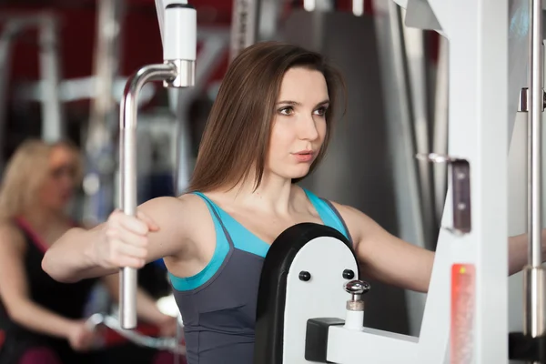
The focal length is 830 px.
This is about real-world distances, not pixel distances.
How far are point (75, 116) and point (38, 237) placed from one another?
421 centimetres

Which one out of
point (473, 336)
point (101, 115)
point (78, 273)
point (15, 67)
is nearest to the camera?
point (473, 336)

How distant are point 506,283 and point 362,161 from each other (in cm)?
124

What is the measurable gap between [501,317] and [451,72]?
0.38 m

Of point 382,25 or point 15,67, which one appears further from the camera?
point 15,67

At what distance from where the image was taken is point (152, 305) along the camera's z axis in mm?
3404

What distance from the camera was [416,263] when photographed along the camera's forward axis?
5.83 ft

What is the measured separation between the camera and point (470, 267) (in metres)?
1.24

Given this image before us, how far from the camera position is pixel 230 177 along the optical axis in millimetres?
1660

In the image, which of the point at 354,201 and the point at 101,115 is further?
the point at 101,115

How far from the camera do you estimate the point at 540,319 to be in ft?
4.04

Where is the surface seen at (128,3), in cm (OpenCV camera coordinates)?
(-109, -135, 630)

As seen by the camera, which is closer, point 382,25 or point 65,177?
point 382,25

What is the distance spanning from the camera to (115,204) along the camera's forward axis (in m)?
5.19

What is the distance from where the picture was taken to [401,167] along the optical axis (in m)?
2.58

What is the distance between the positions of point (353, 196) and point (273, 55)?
2.90 feet

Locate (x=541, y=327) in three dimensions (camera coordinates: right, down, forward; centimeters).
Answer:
(40, 22, 124)

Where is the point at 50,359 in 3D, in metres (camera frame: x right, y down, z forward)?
(-0.83, 0.66, 3.10)

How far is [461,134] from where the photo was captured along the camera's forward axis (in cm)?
126

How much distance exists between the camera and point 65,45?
23.4ft

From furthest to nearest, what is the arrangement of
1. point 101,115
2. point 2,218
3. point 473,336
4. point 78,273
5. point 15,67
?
point 15,67 > point 101,115 > point 2,218 > point 78,273 > point 473,336

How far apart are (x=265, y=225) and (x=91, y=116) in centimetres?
564

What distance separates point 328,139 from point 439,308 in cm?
58
